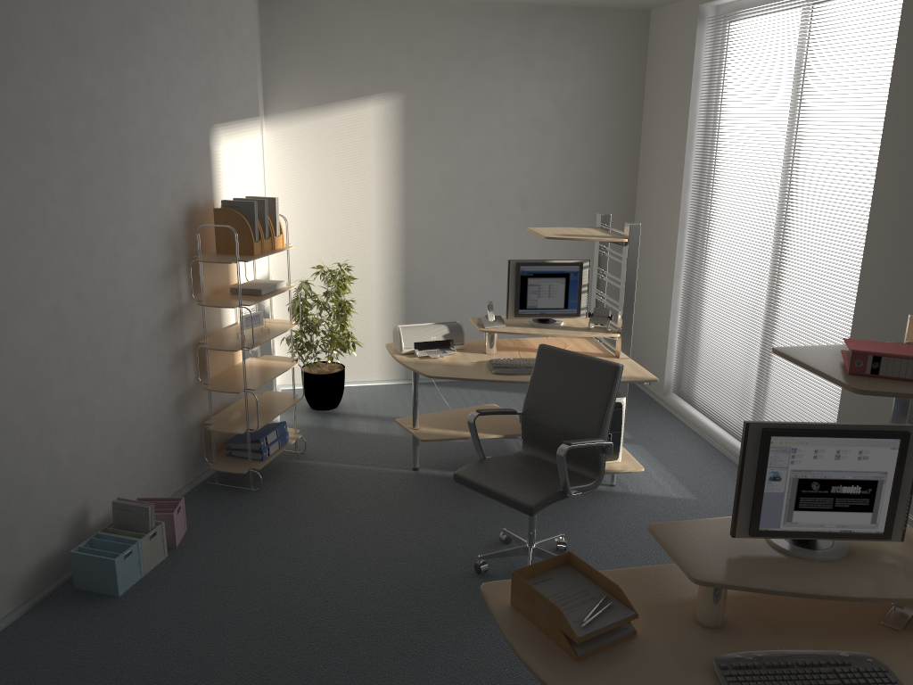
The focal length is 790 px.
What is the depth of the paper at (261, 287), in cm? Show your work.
Endpoints: (230, 287), (284, 286)
Real span ~ 32.3 cm
Span in pixels = sqrt((284 - 230)**2 + (287 - 286)**2) = 54 px
Depth = focal length * real span / span in pixels = 790 * 32.3 / 54 = 472.5 cm
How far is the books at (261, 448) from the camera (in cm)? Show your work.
Endpoints: (228, 454), (288, 432)
Real span ~ 40.1 cm
Span in pixels = sqrt((288 - 228)**2 + (454 - 432)**2) = 64 px
Depth = focal length * real span / span in pixels = 790 * 40.1 / 64 = 495.0 cm
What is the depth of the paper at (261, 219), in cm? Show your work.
Endpoints: (237, 197), (270, 238)
Real span ~ 30.9 cm
Span in pixels = sqrt((270 - 237)**2 + (238 - 197)**2) = 53 px
Depth = focal length * real span / span in pixels = 790 * 30.9 / 53 = 460.6 cm
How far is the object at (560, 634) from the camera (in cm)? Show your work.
Endpoints: (511, 591), (636, 633)
Real span ~ 38.8 cm
Span in pixels = sqrt((636 - 511)**2 + (633 - 591)**2) = 132 px
Depth = focal length * real span / span in pixels = 790 * 38.8 / 132 = 232.2 cm
